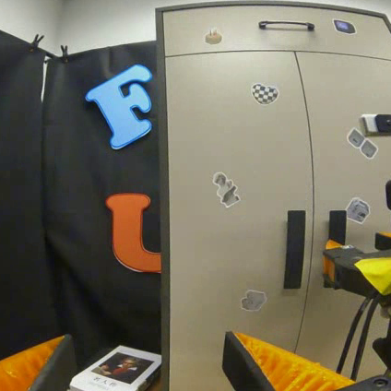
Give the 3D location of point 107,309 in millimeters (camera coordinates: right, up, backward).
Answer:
(-323, -489, -1000)

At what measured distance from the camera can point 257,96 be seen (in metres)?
0.487

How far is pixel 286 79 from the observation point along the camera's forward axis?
0.483 m

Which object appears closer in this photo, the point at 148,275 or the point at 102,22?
the point at 148,275

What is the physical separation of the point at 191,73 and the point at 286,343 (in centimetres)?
59.3

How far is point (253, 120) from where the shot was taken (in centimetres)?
48.6

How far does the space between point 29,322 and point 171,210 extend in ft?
2.640

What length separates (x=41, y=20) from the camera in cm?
126.1

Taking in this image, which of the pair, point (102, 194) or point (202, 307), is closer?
point (202, 307)

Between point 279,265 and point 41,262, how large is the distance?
2.793 ft

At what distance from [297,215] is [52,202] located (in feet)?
2.938

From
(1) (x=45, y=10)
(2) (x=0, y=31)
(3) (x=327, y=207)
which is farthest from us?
(1) (x=45, y=10)

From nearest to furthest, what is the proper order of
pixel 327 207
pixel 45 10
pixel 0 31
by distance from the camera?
pixel 327 207, pixel 0 31, pixel 45 10

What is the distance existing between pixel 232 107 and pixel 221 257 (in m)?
0.293

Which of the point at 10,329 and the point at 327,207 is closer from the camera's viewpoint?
the point at 327,207

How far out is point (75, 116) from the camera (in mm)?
1038

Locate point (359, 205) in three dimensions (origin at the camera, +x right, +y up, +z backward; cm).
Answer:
(29.2, -1.5, -46.7)

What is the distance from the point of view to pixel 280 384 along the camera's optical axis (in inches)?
3.64

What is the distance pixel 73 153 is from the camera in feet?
3.364

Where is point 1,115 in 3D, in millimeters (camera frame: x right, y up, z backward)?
(-627, 315, -790)

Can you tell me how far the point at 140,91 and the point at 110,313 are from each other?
0.957m

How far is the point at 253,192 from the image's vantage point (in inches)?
19.04

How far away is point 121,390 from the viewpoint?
0.558 meters
